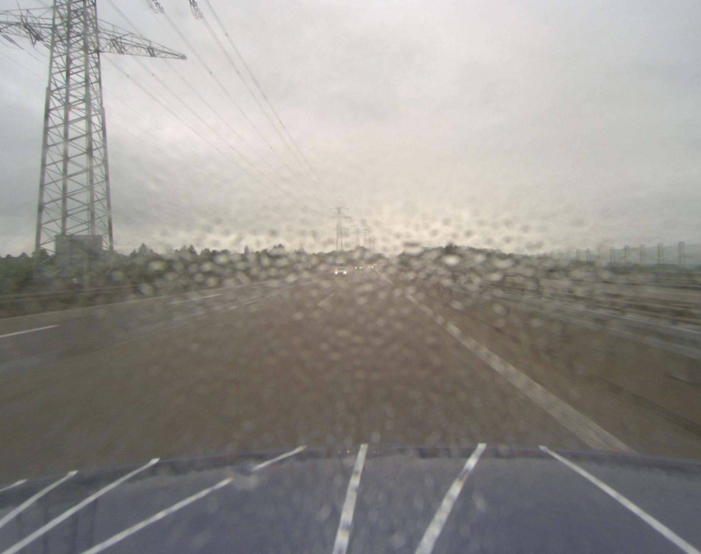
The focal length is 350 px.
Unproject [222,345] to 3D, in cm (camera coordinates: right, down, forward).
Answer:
(-279, 152, 787)

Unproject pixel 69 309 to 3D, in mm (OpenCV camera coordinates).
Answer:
(-12709, 1492, 16500)

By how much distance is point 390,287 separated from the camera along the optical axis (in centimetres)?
2399

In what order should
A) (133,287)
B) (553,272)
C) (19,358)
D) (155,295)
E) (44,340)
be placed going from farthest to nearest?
1. (553,272)
2. (155,295)
3. (133,287)
4. (44,340)
5. (19,358)

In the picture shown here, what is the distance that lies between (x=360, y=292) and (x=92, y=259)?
14.8m

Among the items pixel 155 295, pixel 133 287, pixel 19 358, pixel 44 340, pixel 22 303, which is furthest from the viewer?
pixel 155 295

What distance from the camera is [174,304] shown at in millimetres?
17625

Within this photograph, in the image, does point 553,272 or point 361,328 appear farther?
point 553,272

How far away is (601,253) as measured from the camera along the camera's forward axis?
121ft

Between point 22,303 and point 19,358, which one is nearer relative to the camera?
point 19,358

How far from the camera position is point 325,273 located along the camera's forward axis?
73.5m

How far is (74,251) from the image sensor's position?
19.6 meters

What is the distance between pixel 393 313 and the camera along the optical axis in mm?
11613

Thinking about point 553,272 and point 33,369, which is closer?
point 33,369

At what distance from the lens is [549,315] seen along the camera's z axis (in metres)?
6.16

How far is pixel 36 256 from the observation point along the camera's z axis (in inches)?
1807

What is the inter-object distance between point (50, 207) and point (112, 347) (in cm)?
5165

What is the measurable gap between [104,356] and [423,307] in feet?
31.1

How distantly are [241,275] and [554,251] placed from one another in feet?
136

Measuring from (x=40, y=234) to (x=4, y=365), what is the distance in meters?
51.4

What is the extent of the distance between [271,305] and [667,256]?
33063 mm

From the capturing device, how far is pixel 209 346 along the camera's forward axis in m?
7.87

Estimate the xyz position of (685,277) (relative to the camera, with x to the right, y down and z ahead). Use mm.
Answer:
(26681, 71, 26513)
